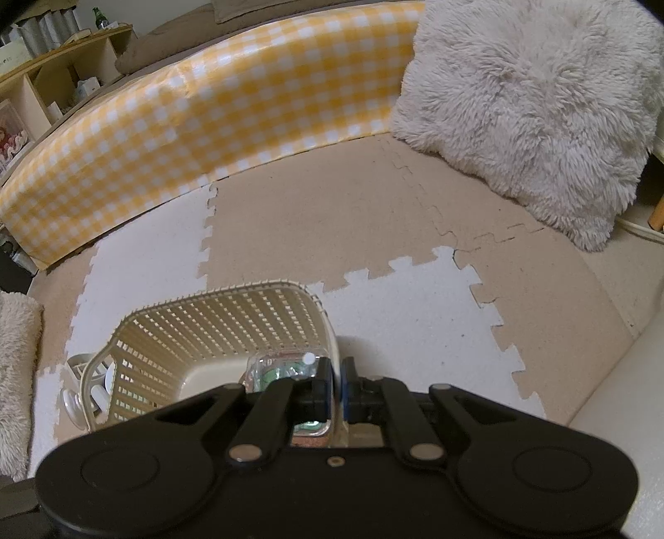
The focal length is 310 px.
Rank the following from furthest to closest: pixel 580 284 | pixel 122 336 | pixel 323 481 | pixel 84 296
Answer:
1. pixel 84 296
2. pixel 580 284
3. pixel 122 336
4. pixel 323 481

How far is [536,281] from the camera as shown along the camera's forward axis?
26.5 cm

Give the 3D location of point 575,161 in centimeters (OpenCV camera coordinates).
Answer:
(23.6, -12.6, 22.1)

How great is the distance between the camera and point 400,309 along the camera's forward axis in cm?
27.9

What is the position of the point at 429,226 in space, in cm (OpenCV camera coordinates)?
(10.1, -6.8, 33.1)

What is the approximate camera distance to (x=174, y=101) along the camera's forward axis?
1.093ft

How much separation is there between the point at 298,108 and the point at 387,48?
165 millimetres

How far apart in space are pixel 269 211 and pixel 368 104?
0.241 meters

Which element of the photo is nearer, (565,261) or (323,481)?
(323,481)

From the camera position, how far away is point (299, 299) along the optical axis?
0.193 metres

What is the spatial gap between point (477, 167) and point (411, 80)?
16.0cm

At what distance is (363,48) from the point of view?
0.337 meters

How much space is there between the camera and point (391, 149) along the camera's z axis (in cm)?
43.5

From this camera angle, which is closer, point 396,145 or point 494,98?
point 494,98

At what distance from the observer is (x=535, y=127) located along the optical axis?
23.3 centimetres

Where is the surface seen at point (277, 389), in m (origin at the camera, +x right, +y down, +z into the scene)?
(-0.019, 0.031, 0.090)

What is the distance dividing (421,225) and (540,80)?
0.704 feet

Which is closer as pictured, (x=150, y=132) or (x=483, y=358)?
(x=483, y=358)

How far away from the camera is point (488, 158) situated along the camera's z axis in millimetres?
309

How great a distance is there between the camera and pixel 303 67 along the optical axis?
34.8 centimetres

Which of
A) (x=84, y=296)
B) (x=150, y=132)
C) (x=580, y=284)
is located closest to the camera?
(x=580, y=284)

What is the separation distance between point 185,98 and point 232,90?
2.74 inches

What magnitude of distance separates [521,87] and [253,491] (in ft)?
1.179
